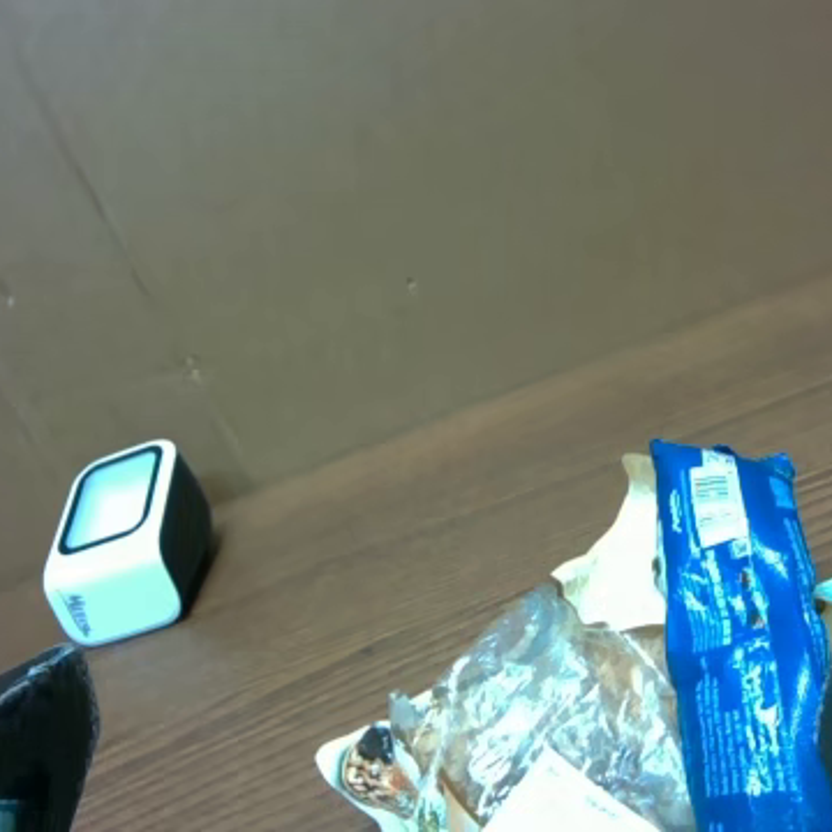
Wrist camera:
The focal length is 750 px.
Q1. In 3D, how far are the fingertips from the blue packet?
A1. about 18.0 centimetres

